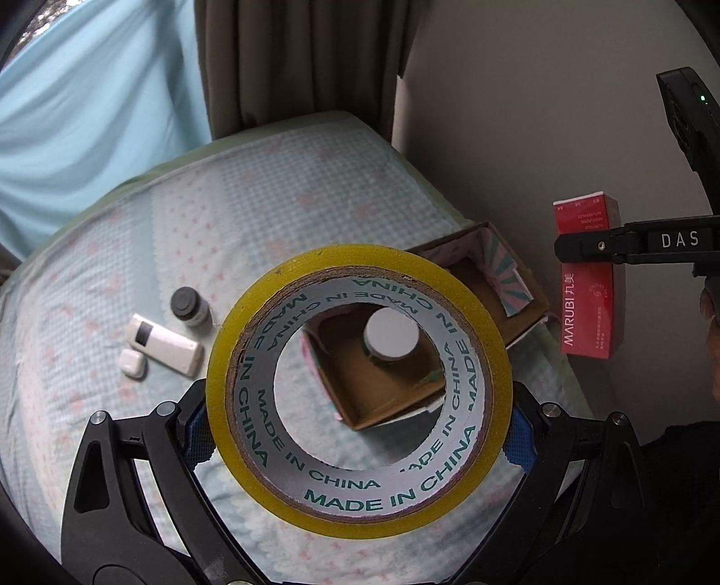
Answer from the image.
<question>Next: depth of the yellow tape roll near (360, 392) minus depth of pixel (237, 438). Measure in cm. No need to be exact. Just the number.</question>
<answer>27</answer>
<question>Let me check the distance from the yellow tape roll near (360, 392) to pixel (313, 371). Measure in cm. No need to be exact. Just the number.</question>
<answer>7</answer>
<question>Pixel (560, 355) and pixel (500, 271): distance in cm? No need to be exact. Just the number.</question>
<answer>20</answer>
